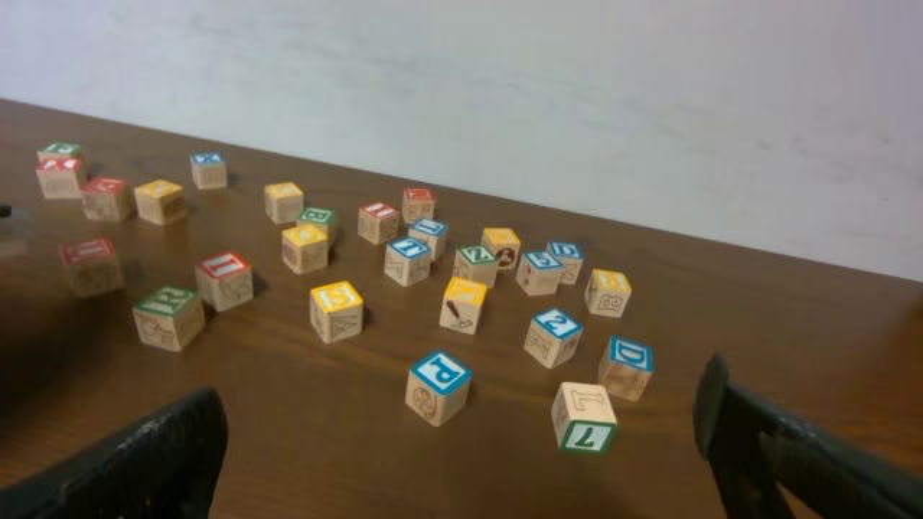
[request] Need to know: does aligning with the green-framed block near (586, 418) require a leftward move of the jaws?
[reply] no
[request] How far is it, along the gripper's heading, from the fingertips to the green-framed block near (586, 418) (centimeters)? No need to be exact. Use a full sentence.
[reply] Measured along the approach axis, the fingertips are short of the green-framed block near (586, 418) by 15 centimetres.
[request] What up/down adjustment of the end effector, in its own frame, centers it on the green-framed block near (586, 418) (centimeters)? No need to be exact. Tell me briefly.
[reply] Move 14 centimetres down.
